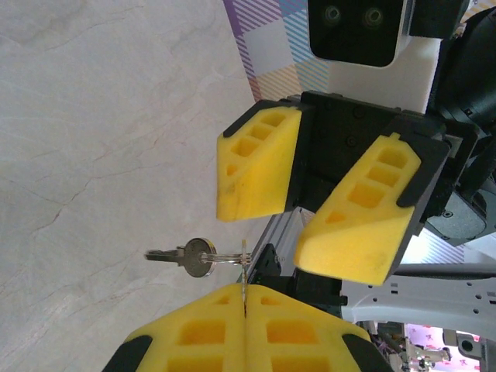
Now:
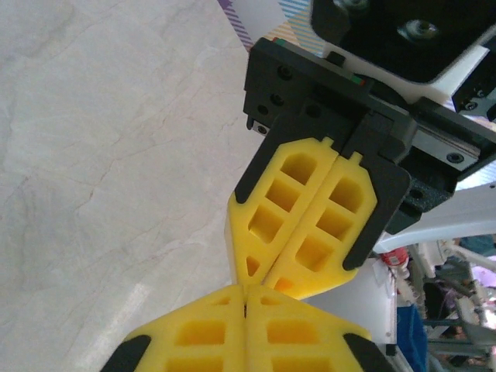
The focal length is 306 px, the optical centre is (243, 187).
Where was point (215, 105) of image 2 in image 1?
[210, 133]
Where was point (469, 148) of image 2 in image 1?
moved
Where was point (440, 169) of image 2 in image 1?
moved
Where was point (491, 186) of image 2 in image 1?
[468, 277]
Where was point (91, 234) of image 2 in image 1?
[46, 264]
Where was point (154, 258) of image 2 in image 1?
[113, 298]
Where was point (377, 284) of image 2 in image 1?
hidden
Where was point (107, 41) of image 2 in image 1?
[113, 44]
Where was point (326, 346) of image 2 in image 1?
on the gripper
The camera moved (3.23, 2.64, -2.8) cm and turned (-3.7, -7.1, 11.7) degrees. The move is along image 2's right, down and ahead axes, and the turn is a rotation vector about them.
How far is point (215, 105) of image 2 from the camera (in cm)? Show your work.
Match in image 1: (210, 133)
Lens distortion: small
Without the rotation = (210, 133) rotated by (3.7, 7.1, -11.7) degrees = (235, 117)
Shift in x = 235 - 215 = 20 px
Pixels from centre = 235 - 243 = -8 px
Depth = (focal length * move right - pixels from centre * move ahead) / shift = (306 * 3.23 - (-8) * (-2.8)) / 20 = (988.38 - 22.4) / 20 = 965.98 / 20 = 48.3 cm
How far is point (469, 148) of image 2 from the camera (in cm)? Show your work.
Match in image 1: it moved, so can't triangulate
Depth ~ 11.6 cm
